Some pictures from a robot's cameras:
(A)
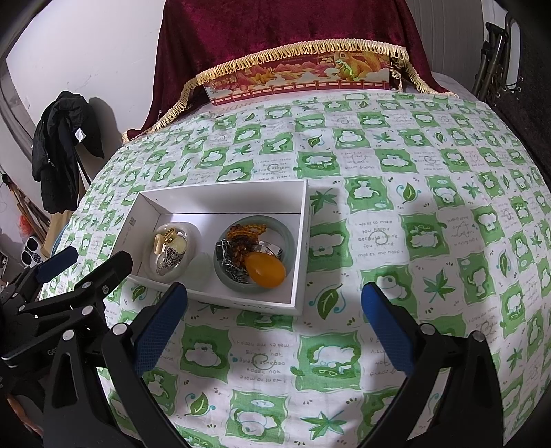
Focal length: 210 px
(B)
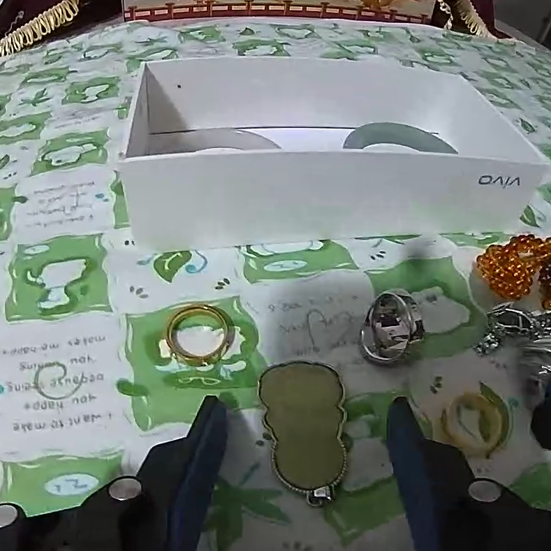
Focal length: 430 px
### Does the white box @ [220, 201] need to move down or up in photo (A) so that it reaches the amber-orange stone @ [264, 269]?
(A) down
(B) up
A

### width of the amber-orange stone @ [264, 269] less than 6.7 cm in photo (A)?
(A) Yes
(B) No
A

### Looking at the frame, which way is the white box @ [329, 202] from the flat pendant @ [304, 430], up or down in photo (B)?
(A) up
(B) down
A

